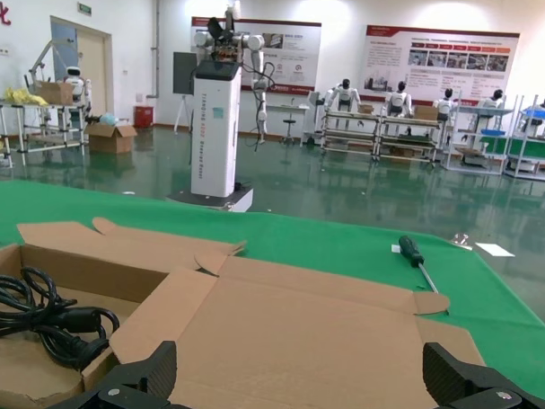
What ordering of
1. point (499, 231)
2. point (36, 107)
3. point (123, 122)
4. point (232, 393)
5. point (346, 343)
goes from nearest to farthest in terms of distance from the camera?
point (232, 393)
point (346, 343)
point (499, 231)
point (36, 107)
point (123, 122)

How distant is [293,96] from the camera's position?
646.2 cm

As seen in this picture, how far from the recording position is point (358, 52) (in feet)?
20.052

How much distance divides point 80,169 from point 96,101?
239.9 cm

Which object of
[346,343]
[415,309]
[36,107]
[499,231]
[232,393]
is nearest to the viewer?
[232,393]

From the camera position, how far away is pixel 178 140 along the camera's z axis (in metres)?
6.226

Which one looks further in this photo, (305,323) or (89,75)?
(89,75)

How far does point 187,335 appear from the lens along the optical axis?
35.4 cm

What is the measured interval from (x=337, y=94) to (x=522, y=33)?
10.077 ft

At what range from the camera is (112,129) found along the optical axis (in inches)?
198.98

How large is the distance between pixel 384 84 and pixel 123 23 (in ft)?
15.499

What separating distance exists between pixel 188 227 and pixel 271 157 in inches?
189.33

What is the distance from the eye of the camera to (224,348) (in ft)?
1.129

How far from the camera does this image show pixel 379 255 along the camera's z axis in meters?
0.674

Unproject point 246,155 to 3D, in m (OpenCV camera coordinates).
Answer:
(-0.409, -0.778, 5.565)

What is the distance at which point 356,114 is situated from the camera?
5858mm

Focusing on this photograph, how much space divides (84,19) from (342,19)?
4.215 m

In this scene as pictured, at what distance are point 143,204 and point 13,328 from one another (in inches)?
19.01

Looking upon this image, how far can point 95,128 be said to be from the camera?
199.08 inches

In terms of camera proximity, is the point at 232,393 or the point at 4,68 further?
the point at 4,68

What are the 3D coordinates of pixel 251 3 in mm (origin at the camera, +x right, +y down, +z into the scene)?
(-364, -3567, 6192)

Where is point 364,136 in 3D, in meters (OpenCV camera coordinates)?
(1.571, -1.158, 5.965)

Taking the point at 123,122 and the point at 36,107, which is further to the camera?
the point at 123,122
